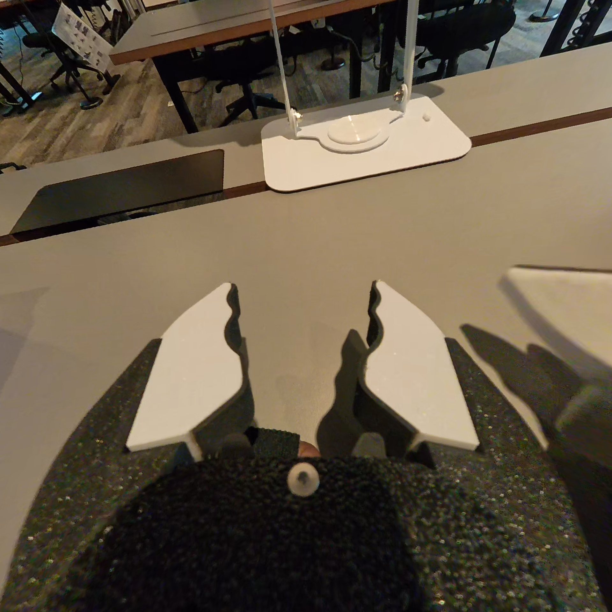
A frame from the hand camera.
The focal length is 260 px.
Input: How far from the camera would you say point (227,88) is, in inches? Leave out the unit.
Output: 104.4
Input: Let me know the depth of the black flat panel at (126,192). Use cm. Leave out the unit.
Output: 31.6
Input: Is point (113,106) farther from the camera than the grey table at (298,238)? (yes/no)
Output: yes
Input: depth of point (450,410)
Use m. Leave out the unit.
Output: 0.068
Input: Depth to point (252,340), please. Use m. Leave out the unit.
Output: 0.189
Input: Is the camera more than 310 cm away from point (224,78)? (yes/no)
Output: no
